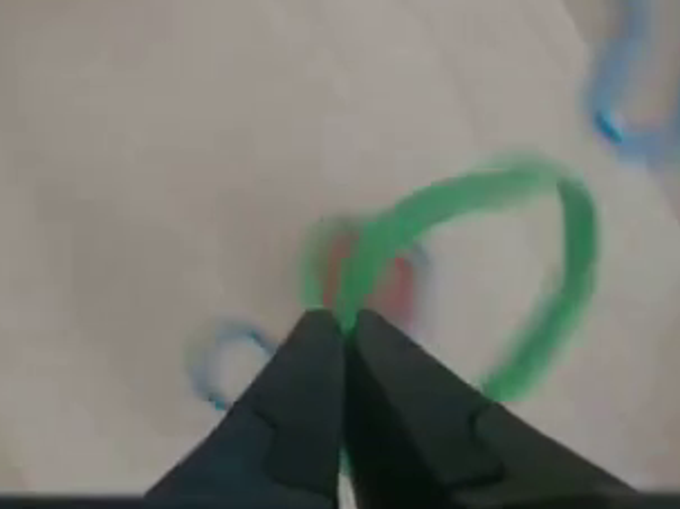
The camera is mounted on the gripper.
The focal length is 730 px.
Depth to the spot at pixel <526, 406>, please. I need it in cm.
26.1
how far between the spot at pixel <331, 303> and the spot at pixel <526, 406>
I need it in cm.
7.7
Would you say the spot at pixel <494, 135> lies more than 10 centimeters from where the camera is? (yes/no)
Yes
